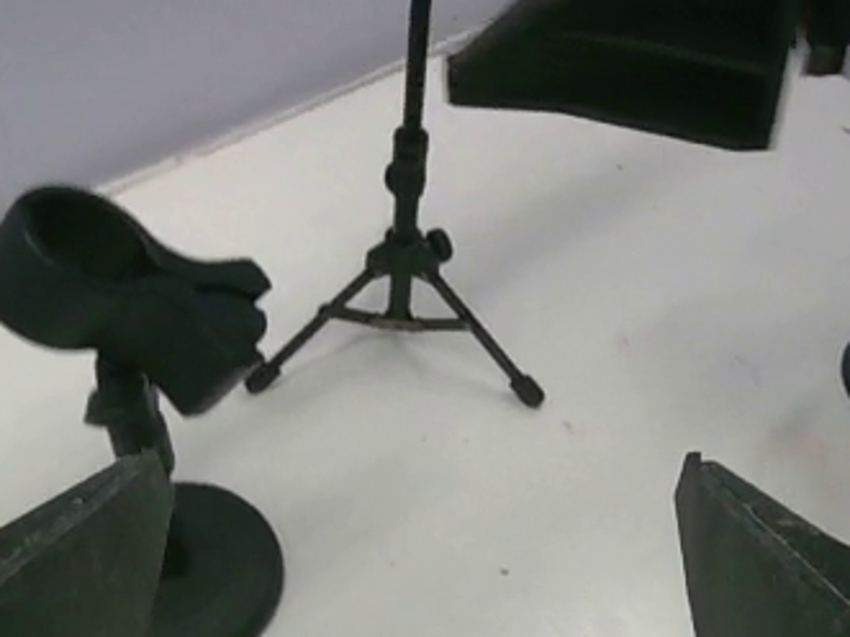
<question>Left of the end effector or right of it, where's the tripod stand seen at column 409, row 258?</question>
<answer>left</answer>
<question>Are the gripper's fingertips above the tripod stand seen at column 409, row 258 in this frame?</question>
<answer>no</answer>
